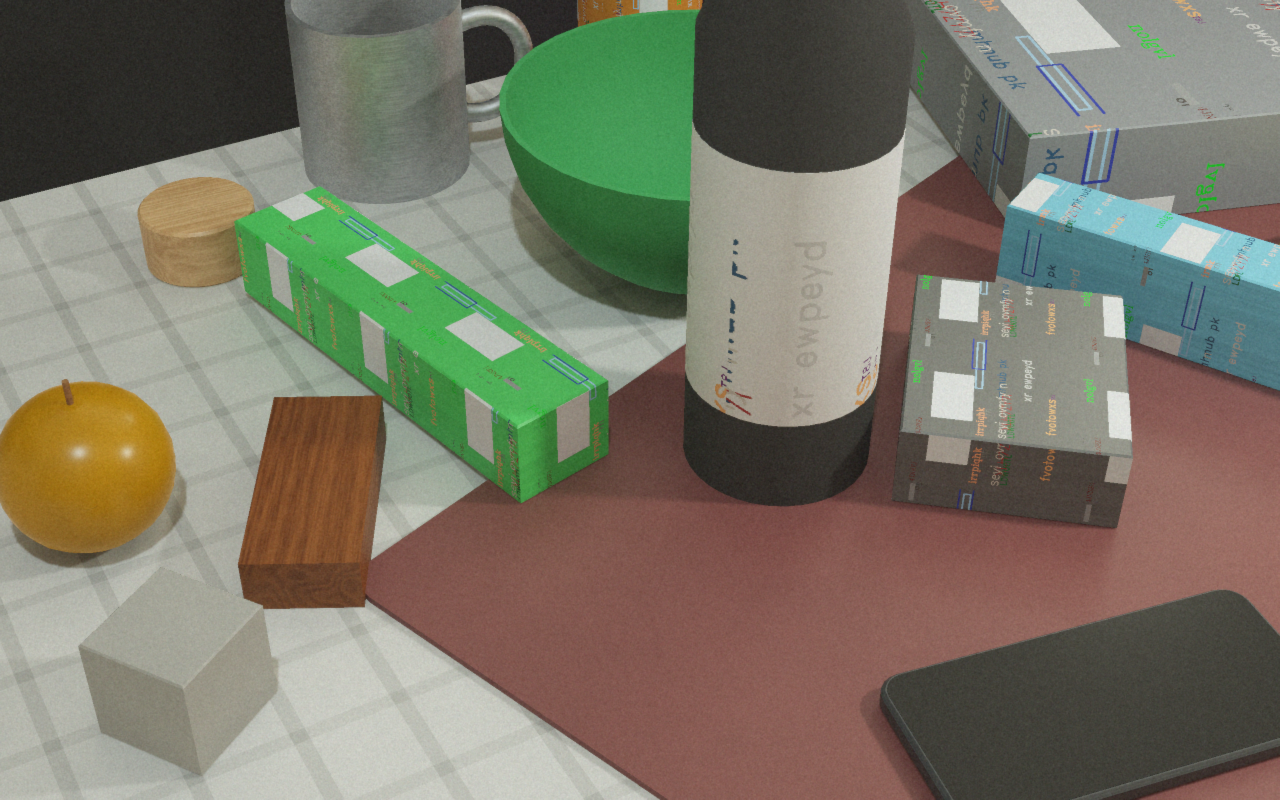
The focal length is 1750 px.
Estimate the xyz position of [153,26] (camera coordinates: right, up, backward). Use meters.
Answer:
(-0.294, 0.226, -1.059)

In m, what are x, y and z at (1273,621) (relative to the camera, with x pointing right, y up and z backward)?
(0.231, -0.081, -0.640)

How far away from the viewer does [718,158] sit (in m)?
0.610

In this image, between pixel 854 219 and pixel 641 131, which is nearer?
pixel 854 219

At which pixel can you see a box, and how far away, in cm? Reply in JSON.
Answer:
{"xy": [426, 342], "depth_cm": 70.8}

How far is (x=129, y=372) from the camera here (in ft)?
2.493

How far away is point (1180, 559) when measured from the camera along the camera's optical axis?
2.185 feet

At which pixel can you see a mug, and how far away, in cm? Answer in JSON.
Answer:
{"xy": [388, 93], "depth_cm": 83.7}

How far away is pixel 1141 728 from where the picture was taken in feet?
1.927

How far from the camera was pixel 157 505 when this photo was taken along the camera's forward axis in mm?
655

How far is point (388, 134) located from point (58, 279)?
169 mm

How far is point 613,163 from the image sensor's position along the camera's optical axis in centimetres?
86.4

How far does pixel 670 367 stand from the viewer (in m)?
0.761

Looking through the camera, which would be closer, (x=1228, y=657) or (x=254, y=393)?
(x=1228, y=657)

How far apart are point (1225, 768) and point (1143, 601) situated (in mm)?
83

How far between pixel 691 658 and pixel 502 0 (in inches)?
26.26

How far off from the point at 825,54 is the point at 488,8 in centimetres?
33.5

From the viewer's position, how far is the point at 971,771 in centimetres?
57.2
